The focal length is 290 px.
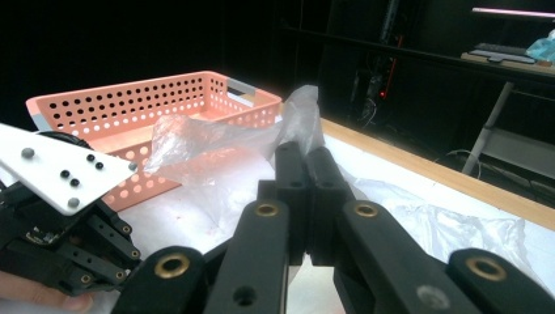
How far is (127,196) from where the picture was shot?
1.057ft

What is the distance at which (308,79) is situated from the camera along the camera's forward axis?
159.4 centimetres

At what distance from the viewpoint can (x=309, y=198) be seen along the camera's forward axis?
8.2 centimetres

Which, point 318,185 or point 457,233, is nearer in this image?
point 318,185

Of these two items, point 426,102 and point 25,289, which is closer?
point 25,289

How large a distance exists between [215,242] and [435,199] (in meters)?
0.283

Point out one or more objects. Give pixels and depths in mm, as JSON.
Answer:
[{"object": "basket", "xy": [162, 98], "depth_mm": 513}]

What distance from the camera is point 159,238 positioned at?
293 mm

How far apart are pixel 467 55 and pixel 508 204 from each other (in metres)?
0.838

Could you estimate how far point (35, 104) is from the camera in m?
0.374

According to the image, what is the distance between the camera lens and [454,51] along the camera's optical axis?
156.3cm

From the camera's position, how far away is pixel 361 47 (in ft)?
3.606

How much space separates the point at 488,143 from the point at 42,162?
5.772ft

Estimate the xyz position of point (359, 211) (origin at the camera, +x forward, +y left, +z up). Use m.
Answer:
(0.072, -0.021, -0.014)

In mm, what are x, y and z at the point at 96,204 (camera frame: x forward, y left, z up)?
(227, 145, -39)

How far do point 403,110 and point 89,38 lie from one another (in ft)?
5.461

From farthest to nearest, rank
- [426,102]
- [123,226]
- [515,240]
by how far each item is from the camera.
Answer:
[426,102], [515,240], [123,226]

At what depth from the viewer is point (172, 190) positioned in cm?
36.3
